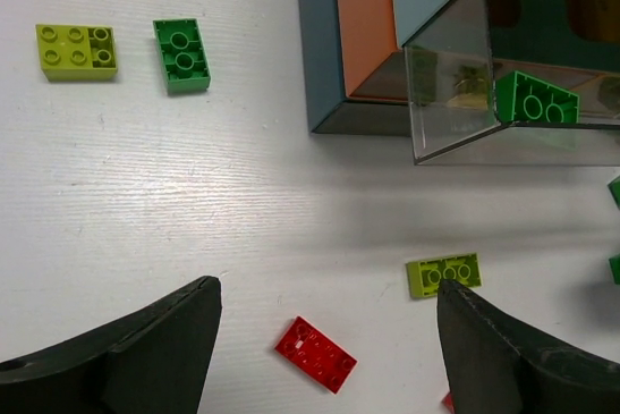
**To line the green brick at <181, 49> up vertically with the yellow-green lego at <75, 52> in the picture, must the green brick at <181, 49> slide to the right?**
no

**If the green brick at <181, 49> were moved slightly rightward in the frame, would it get farther from the yellow-green lego at <75, 52> in the image?**
yes

